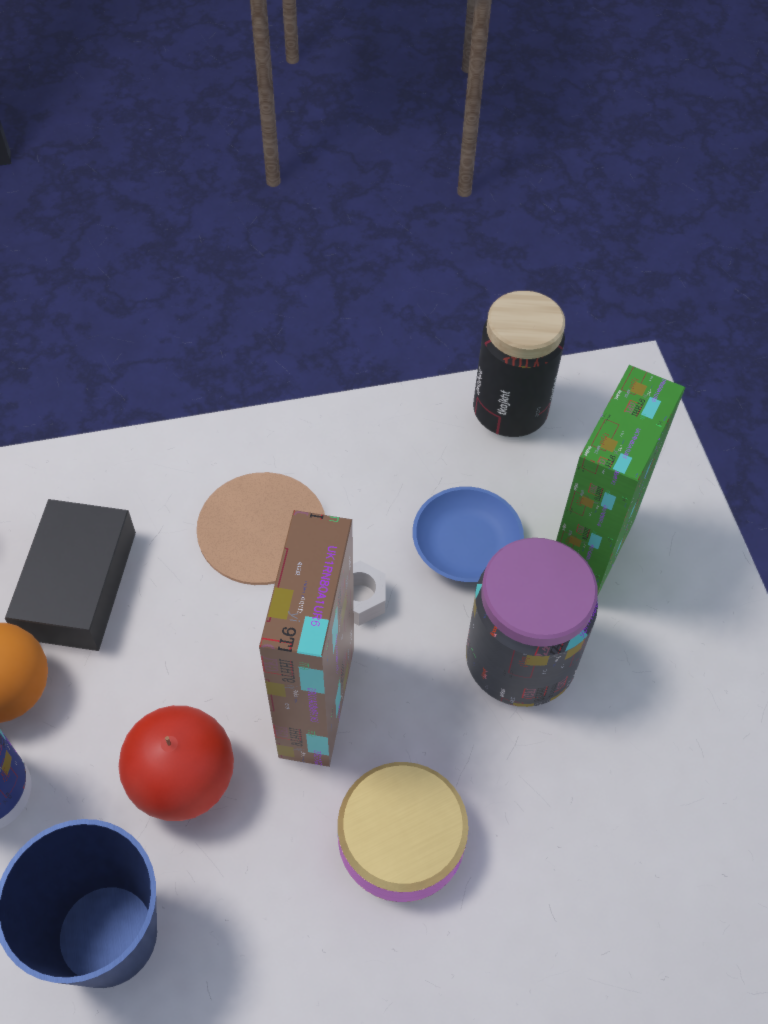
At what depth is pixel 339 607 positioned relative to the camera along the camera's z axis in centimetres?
70.1

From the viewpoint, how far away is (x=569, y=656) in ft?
2.505

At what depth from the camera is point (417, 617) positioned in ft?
2.835

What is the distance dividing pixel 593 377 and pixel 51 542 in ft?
1.527

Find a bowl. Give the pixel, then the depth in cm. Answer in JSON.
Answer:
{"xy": [464, 531], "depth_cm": 90.0}

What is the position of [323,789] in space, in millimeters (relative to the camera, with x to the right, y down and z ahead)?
(-41, 190, 793)

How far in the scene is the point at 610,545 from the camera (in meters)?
0.794

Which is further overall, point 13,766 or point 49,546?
point 49,546

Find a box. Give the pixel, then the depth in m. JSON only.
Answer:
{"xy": [310, 636], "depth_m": 0.654}

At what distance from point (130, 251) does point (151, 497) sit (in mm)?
1399

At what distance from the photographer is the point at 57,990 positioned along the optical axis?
2.370 feet

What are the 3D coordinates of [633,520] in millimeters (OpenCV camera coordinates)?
(192, 7, 890)

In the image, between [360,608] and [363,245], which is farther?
[363,245]

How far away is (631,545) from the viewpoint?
2.953 feet

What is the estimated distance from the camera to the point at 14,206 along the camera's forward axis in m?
2.254

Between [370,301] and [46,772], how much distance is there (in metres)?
1.472

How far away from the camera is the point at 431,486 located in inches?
36.46

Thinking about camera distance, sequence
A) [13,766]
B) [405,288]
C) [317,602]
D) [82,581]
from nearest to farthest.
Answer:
[317,602]
[13,766]
[82,581]
[405,288]

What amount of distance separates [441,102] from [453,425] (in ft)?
5.504
